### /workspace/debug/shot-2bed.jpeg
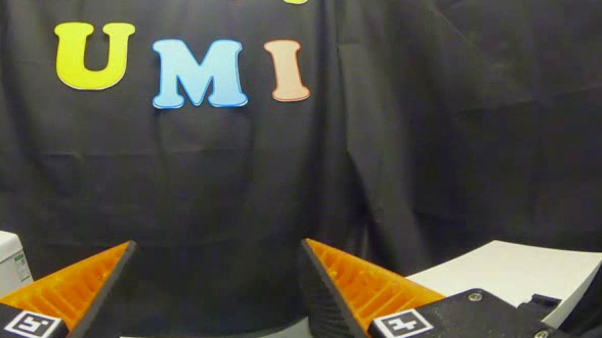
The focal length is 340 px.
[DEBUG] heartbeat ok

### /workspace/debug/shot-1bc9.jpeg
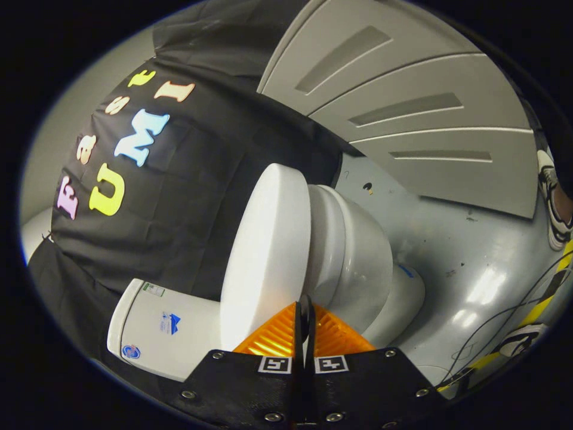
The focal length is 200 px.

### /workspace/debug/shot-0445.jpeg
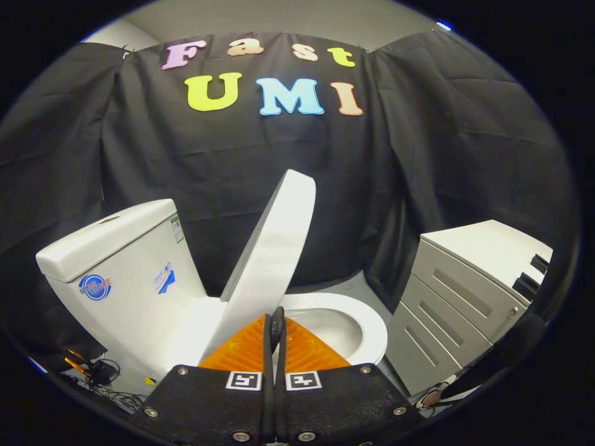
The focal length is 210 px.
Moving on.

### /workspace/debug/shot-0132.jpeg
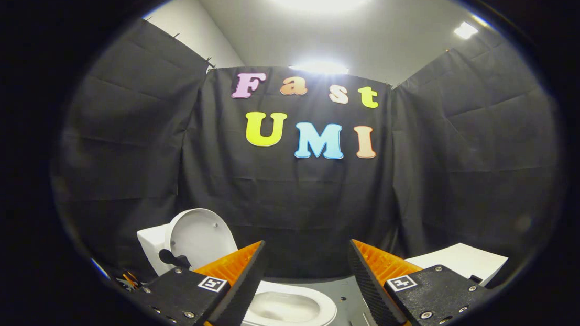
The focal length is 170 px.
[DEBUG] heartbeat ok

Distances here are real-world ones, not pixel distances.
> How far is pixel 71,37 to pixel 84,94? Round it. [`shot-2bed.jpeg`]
The distance is about 0.29 meters.
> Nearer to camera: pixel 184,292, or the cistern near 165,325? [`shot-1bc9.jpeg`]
The cistern near 165,325 is nearer the lens.
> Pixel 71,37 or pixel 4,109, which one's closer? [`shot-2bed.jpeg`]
Pixel 4,109, by the look of it.
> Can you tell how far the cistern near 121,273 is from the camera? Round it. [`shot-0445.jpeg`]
It's about 0.20 meters away.
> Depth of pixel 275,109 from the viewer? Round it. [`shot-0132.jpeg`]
Roughly 1.34 meters from the viewpoint.
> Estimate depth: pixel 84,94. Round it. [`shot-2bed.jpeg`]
0.97 meters.
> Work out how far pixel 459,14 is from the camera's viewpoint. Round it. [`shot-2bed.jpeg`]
Looks like 0.87 meters.
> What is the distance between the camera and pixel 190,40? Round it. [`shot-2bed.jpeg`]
Estimated at 1.14 meters.
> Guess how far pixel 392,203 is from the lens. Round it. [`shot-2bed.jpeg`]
It's roughly 1.07 meters from the lens.
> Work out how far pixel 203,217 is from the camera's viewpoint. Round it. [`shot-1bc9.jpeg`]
Approximately 0.95 meters.
